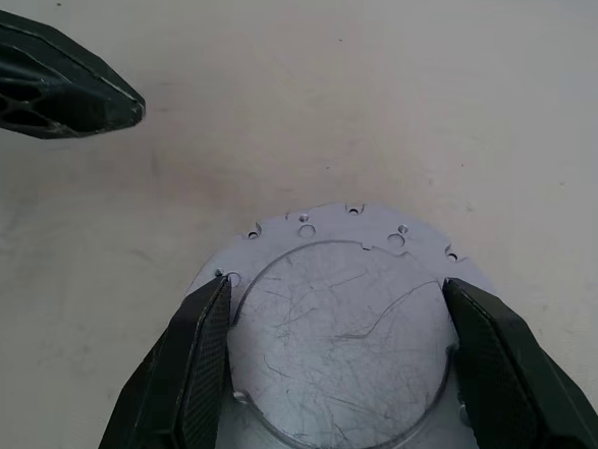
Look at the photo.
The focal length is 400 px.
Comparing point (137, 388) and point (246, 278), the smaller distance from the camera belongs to point (137, 388).
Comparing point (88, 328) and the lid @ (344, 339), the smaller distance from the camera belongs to the lid @ (344, 339).
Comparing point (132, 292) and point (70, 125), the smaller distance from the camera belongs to point (70, 125).
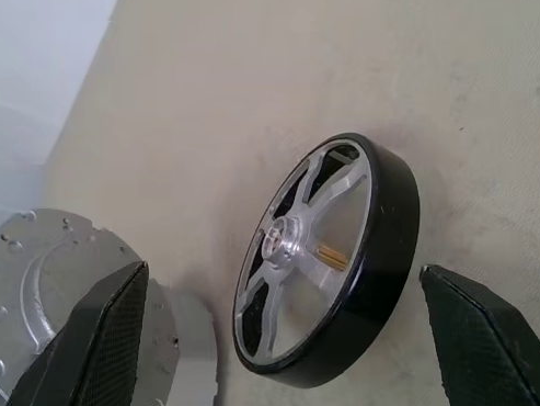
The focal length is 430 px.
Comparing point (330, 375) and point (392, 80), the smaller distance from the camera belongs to point (330, 375).
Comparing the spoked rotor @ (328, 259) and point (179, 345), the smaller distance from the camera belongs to the spoked rotor @ (328, 259).
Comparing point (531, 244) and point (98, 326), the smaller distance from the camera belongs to point (98, 326).
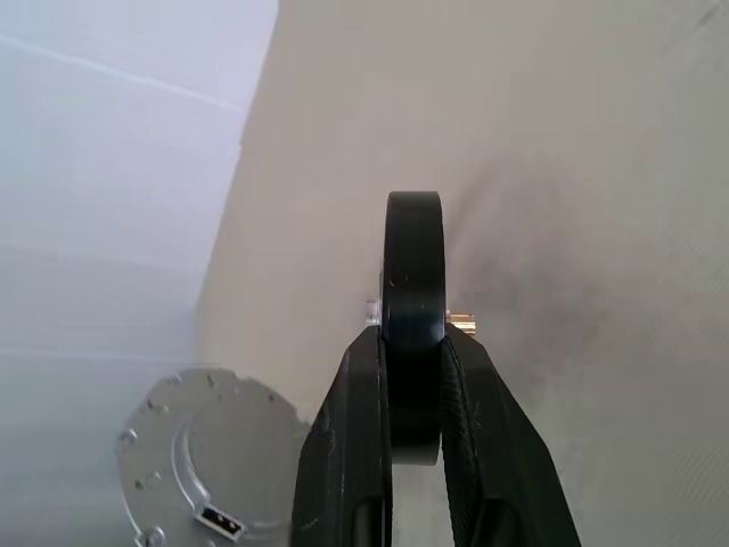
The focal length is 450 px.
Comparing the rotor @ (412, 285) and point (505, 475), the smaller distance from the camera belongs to point (505, 475).
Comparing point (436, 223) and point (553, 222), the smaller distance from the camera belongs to point (436, 223).
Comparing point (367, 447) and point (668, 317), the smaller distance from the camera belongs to point (367, 447).
